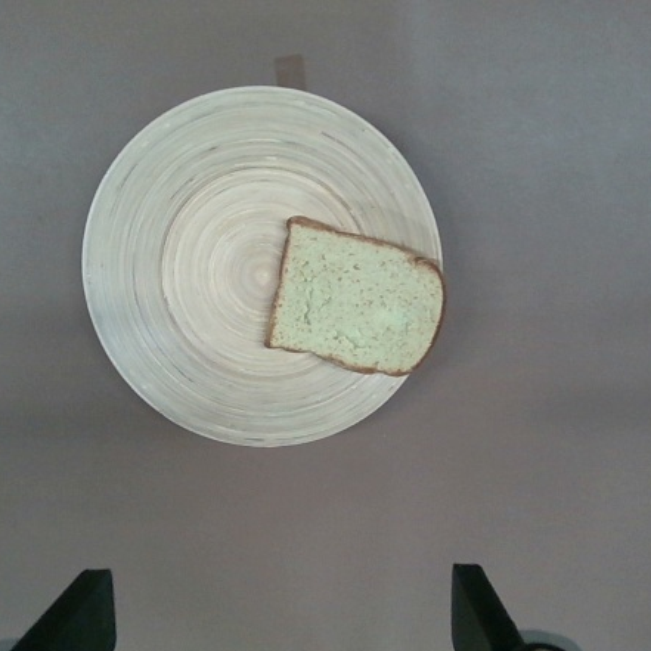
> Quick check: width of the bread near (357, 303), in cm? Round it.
14 centimetres.
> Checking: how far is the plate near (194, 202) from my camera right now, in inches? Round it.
19 inches.
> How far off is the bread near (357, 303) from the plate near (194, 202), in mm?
164 millimetres.
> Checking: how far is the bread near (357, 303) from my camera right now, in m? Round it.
0.48 metres.
